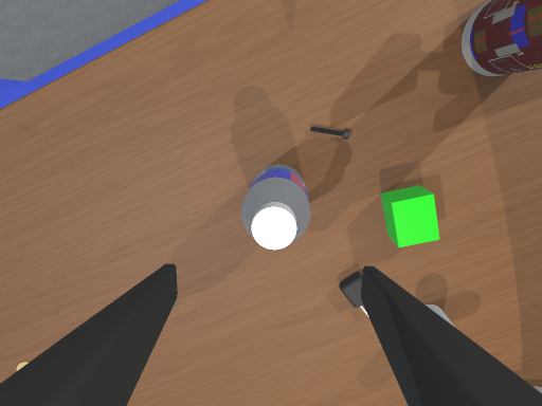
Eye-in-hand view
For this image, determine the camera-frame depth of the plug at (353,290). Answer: About 34.7 cm.
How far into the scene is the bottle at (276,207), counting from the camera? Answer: About 23.0 cm.
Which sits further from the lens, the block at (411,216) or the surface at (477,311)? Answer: The surface at (477,311).
